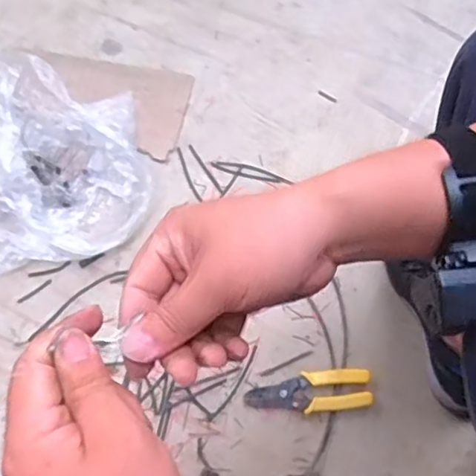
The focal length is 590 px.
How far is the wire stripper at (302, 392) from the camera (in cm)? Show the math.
Edge pixels: (244, 395), (369, 382)
True size ≈ 16.5 cm
Apparent size = √((369 - 244)² + (395 - 382)²) = 126 px
Distance from the camera = focal length · true size / apparent size = 590 · 16.5 / 126 = 77.3 cm
